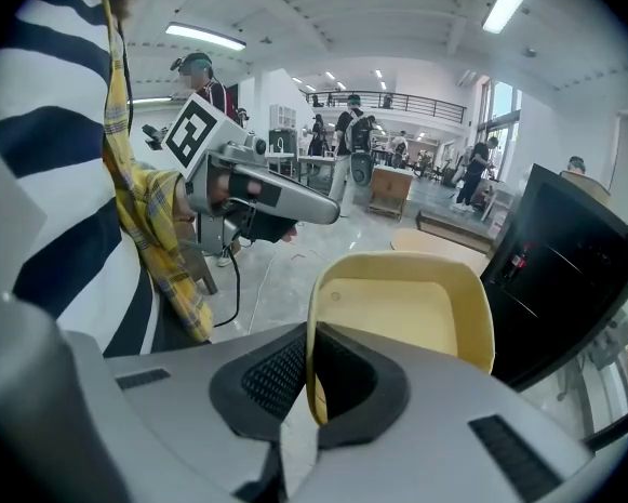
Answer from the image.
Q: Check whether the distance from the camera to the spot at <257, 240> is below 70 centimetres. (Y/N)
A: N
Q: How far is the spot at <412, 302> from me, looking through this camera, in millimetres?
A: 144 millimetres
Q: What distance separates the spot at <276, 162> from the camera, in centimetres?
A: 259.2 centimetres
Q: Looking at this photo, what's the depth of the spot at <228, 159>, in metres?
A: 0.125 metres
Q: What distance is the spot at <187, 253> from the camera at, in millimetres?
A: 738 millimetres
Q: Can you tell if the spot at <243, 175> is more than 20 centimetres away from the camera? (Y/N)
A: N
